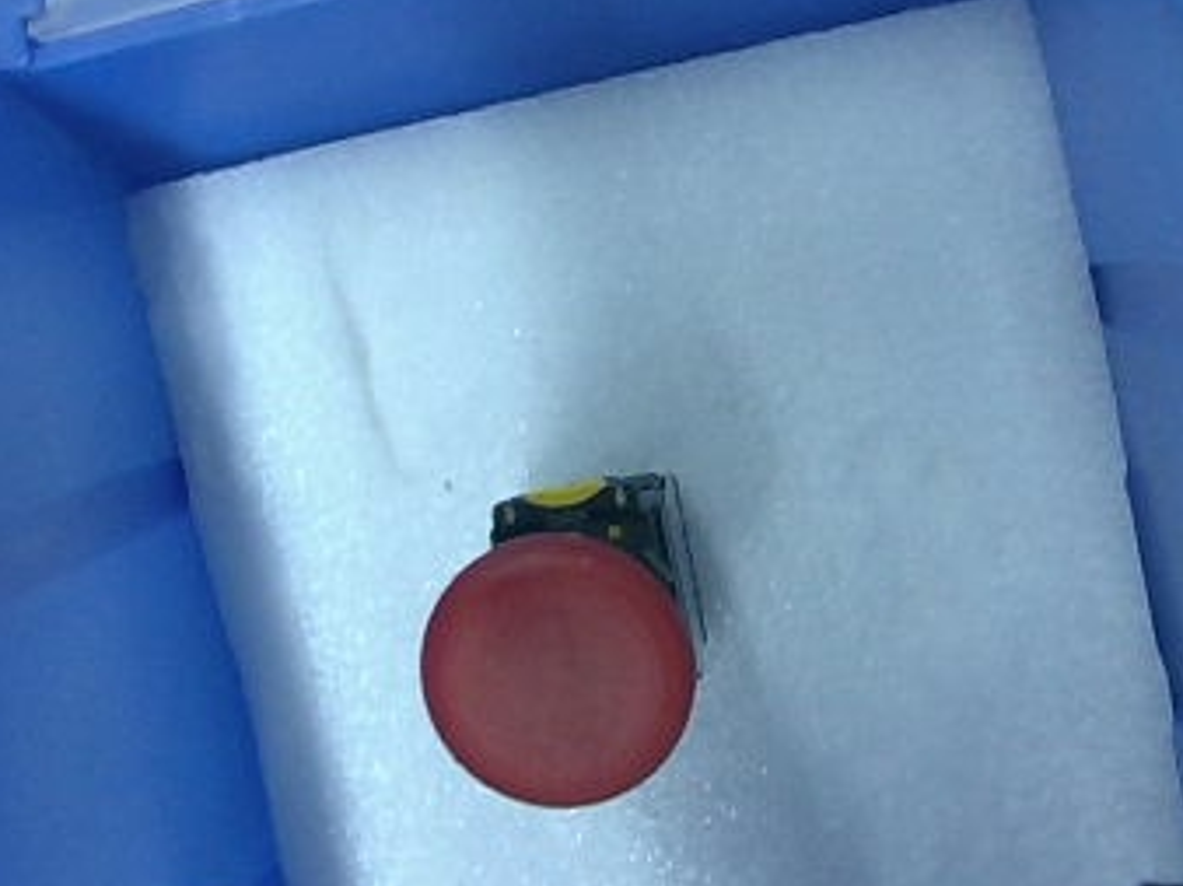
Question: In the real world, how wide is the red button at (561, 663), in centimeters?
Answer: 3.8 centimeters

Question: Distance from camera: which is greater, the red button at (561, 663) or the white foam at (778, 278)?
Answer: The white foam

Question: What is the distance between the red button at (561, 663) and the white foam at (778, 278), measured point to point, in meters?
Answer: 0.098 meters

